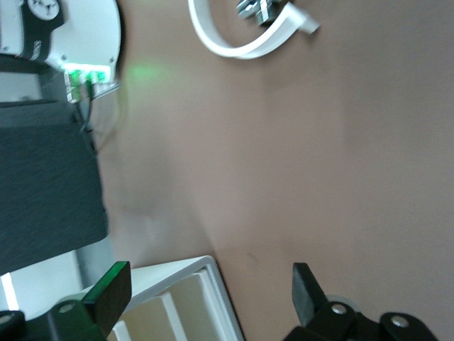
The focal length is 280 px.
Pointing the TCP at the white curved clip means moving it in the image up.
The white curved clip sits 23.6 cm from the camera.
Taken left-right from the claw, the white curved clip is located 6.5 cm right.
